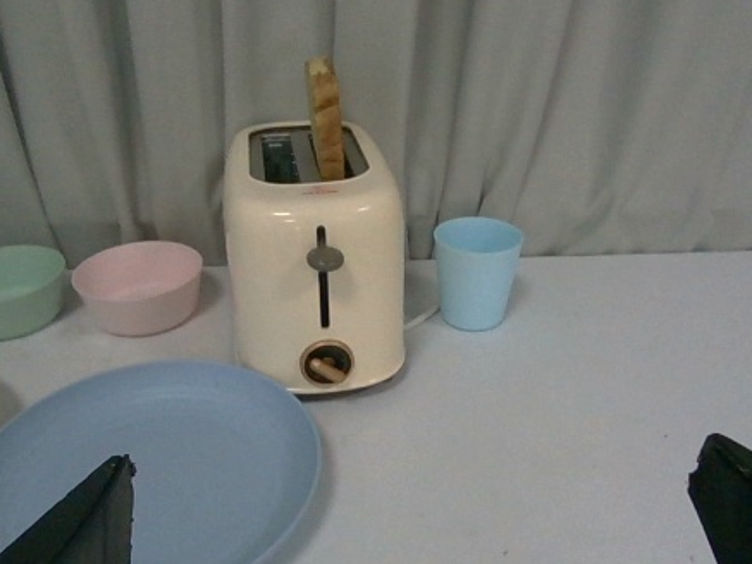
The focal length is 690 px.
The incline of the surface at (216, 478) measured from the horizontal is 2 deg.
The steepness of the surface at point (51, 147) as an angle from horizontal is 86 deg.
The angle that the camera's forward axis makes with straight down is 61 deg.
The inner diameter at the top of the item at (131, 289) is 105mm.
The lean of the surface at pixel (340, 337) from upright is 7 deg.
